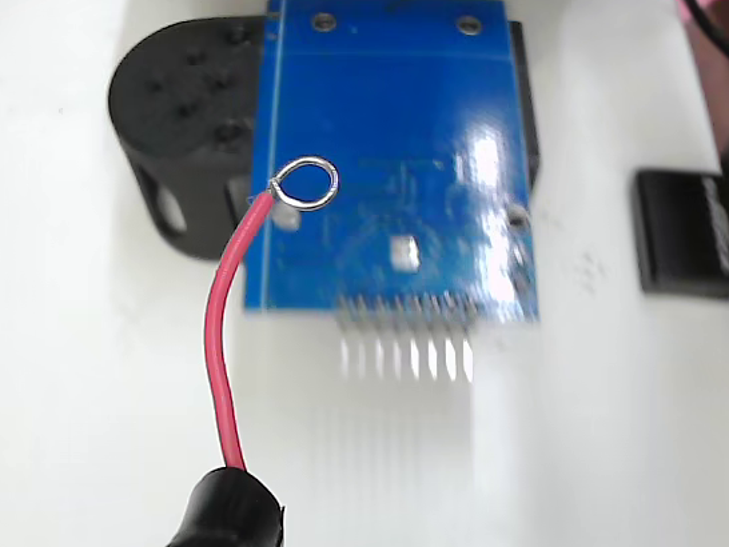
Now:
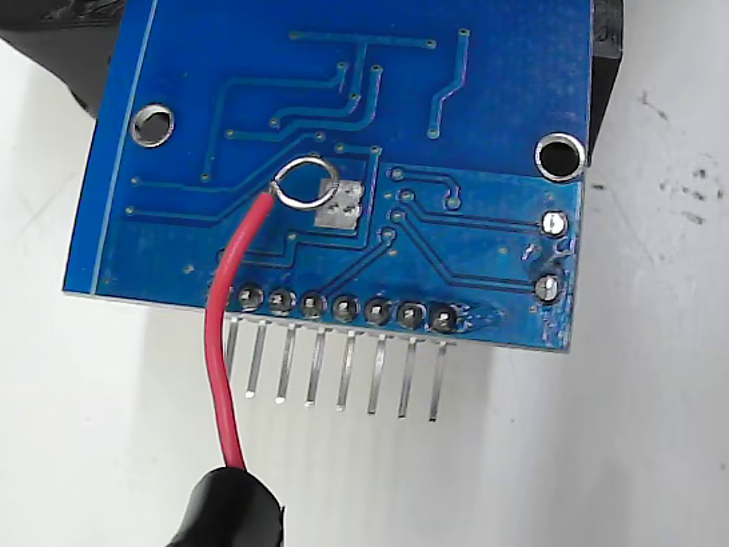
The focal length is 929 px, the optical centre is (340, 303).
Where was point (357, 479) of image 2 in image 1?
[388, 467]
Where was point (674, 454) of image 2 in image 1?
[596, 429]
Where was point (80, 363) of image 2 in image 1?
[178, 413]
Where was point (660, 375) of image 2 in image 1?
[578, 382]
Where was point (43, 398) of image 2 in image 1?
[150, 440]
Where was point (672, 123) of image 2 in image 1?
[565, 230]
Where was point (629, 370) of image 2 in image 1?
[557, 380]
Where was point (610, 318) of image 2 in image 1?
[540, 350]
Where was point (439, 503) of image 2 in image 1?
[446, 476]
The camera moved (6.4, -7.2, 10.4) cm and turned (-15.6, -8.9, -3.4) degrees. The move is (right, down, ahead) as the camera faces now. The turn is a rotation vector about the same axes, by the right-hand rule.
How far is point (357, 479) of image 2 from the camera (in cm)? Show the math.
In image 1: (388, 467)
Lens distortion: small
With the camera's turn undone = (388, 467) rotated by (15.6, 8.9, 3.4) degrees = (532, 219)
Disparity in y = 219 − 479 = -260 px
Pixels from centre = 219 − 303 = -84 px
Depth = (focal length × move down − pixels from centre × move ahead) ÷ disparity = (929 × (-7.2) − (-84) × 10.4) ÷ (-260) = (-6688.8 − (-873.6)) ÷ (-260) = -5815.2 ÷ (-260) = 22.4 cm
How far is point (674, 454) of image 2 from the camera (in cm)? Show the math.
In image 1: (596, 429)
Lens distortion: too large to triangulate
Depth ≈ 21.0 cm
